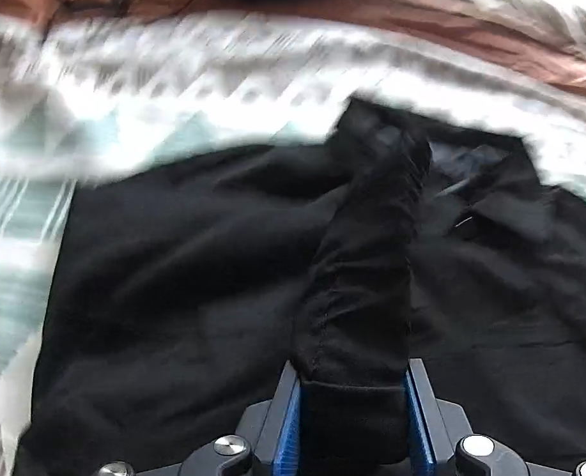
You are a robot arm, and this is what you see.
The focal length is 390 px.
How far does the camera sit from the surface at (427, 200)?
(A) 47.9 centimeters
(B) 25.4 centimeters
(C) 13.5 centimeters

B

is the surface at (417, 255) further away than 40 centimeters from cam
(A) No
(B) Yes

A

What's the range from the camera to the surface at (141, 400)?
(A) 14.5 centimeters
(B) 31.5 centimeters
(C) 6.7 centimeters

A

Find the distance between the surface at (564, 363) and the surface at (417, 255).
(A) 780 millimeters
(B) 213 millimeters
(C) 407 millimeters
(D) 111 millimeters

D

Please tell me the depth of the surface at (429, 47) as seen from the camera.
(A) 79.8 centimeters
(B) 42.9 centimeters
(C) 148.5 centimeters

B

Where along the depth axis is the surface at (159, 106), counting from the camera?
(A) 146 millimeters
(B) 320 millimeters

B

